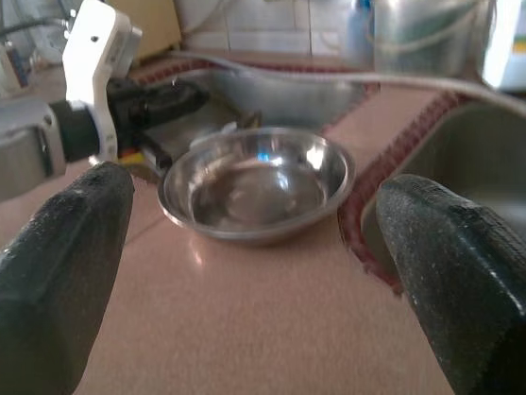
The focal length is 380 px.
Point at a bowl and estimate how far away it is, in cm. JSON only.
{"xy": [254, 186], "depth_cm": 31.8}
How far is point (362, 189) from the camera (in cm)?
29.8
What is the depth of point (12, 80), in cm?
73.5
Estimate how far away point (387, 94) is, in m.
0.444
